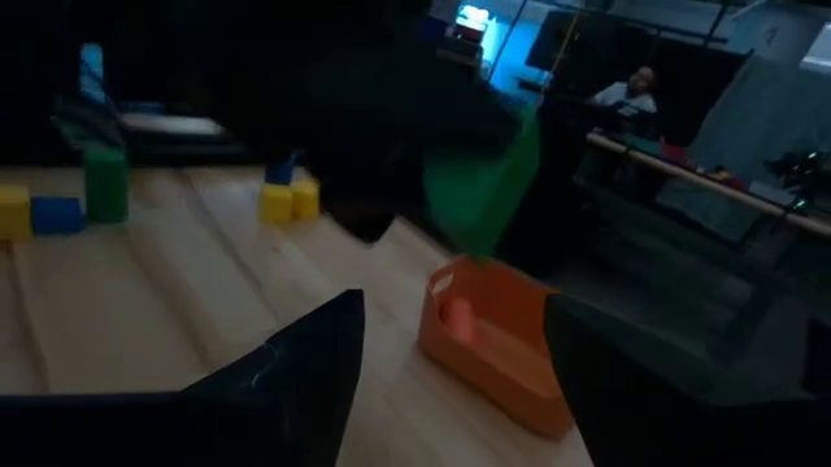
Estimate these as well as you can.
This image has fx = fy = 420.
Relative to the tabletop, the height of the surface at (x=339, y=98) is 0.206 meters.
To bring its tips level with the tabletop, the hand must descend 0.168 meters.
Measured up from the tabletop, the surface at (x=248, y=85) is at 0.202 meters.
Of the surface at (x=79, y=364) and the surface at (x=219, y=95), the surface at (x=79, y=364) is lower.
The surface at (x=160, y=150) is 0.016 meters above the tabletop.
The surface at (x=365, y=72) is 0.213 meters above the tabletop.
